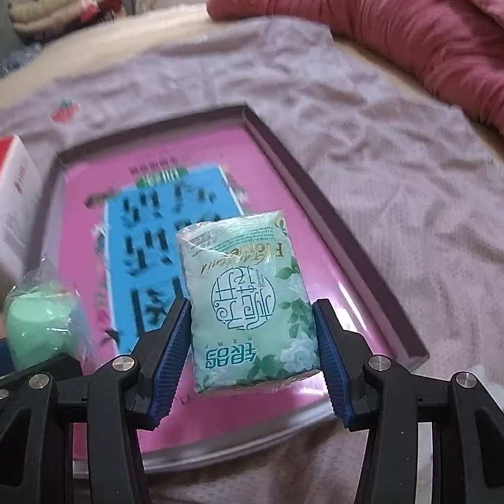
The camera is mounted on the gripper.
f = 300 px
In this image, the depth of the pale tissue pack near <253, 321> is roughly 4 in.
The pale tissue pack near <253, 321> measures 2 in across.
